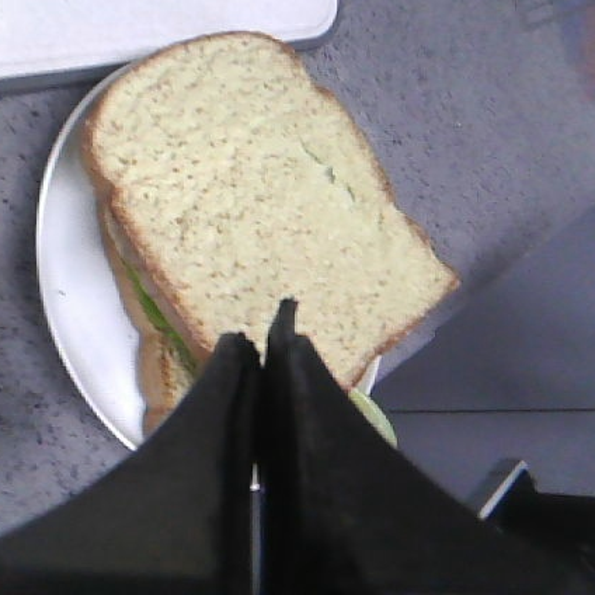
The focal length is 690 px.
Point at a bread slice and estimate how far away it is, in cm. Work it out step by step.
Location: (242, 187)
Opposite edges: (135, 65), (371, 360)
Size in pixels = sqrt((371 - 135)^2 + (360 - 65)^2) = 378 px
True size ≈ 13.9 cm
Depth = focal length * true size / size in pixels = 690 * 13.9 / 378 = 25.4 cm
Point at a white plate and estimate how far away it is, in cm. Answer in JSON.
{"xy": [96, 338], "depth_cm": 25.9}
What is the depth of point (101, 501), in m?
0.067
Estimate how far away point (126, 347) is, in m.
0.267
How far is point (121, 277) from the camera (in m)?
0.263
